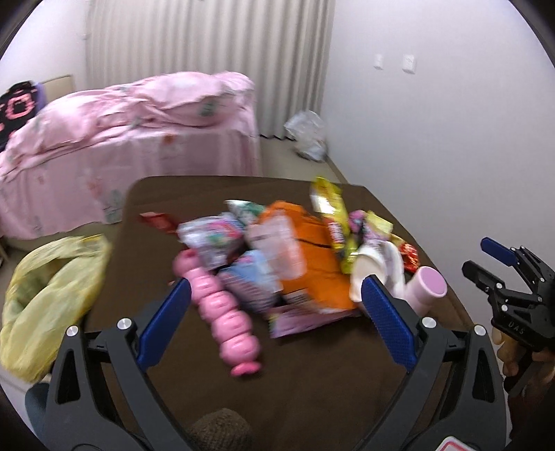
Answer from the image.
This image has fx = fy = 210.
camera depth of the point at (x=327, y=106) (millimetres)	1814
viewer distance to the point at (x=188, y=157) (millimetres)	472
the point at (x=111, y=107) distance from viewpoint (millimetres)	438
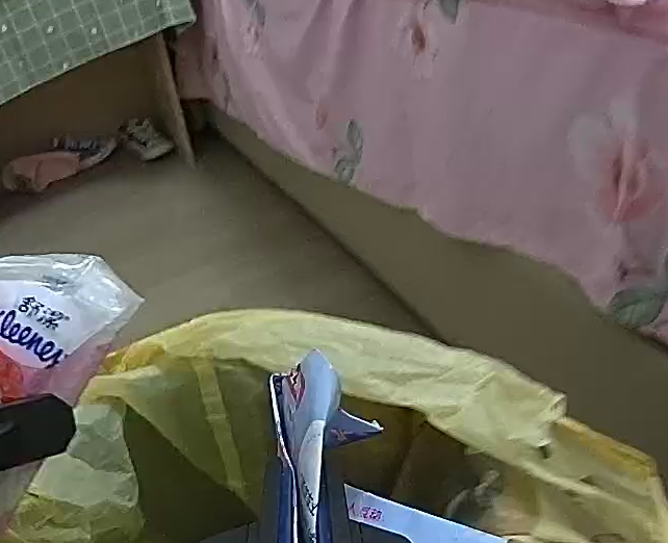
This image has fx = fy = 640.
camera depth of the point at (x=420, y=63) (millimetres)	734
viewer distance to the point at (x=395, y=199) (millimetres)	914
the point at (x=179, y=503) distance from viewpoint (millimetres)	323
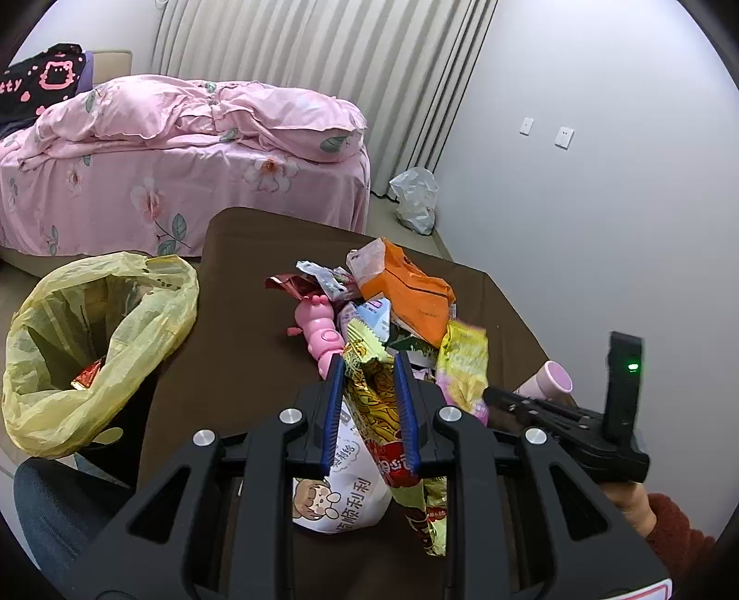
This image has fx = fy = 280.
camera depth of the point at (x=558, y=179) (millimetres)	852
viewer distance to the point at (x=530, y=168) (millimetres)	1028
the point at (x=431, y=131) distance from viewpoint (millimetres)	1987
